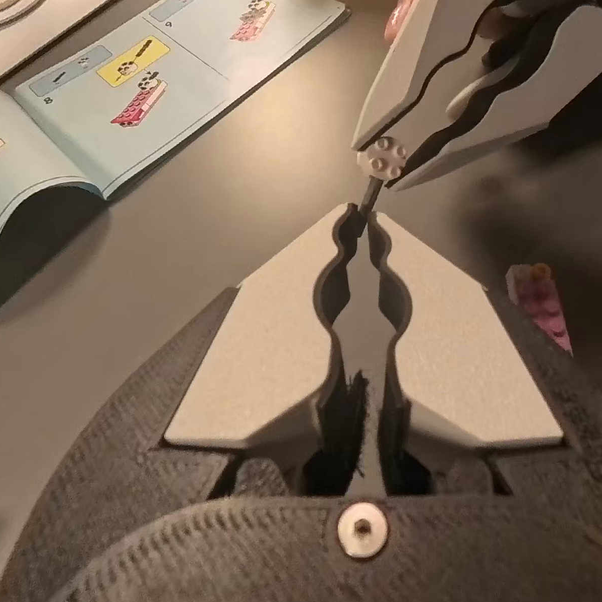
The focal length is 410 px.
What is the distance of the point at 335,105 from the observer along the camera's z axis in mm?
231

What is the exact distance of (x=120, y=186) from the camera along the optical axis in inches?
9.72

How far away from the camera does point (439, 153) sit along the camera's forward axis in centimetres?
13.4

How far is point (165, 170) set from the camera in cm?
24.3

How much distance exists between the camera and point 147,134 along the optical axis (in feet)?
0.830

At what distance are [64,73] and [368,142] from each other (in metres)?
0.253

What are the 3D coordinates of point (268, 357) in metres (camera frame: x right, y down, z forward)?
(-0.005, 0.010, 0.082)

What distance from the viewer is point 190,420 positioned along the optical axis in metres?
0.074

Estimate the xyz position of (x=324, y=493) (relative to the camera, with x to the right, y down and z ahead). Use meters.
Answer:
(0.011, 0.074, 0.169)

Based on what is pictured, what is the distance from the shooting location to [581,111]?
0.623ft

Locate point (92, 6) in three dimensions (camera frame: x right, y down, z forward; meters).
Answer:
(-0.151, -0.219, 0.306)

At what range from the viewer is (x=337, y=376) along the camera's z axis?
3.04 inches

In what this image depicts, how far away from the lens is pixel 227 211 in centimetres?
22.3
